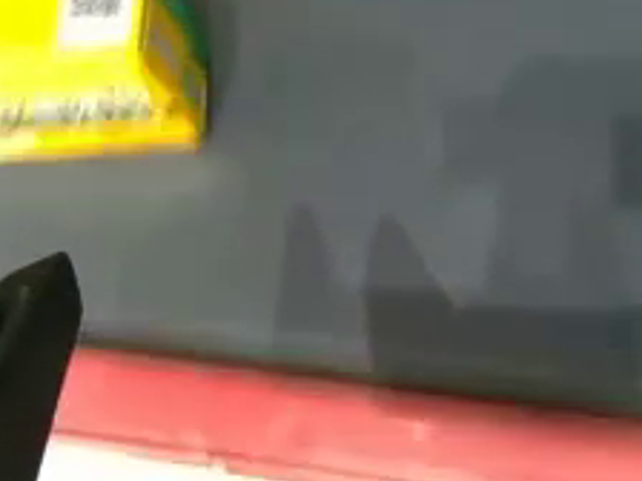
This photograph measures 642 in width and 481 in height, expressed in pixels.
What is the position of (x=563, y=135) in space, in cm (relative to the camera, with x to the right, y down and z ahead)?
(6.6, -2.8, 25.4)

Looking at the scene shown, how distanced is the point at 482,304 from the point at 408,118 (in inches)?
2.24

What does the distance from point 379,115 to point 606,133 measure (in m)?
0.062

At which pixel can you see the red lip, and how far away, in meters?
(408,419), 0.246 meters

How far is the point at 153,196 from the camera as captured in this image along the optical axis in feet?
0.900

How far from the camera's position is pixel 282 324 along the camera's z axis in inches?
10.03

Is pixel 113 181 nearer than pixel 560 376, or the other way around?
pixel 560 376

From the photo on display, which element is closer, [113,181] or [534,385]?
[534,385]

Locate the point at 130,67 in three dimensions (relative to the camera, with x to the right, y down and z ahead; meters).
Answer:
(-0.046, -0.042, 0.238)

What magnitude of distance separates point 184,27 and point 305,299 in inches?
3.15

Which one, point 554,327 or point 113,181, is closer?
point 554,327

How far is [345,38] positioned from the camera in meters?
0.275

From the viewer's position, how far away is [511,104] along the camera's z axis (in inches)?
10.22

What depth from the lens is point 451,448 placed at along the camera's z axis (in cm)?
24.8

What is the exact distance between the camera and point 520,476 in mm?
250

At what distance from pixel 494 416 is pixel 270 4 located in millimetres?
136

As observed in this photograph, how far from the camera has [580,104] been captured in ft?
0.839

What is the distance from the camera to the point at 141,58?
239mm
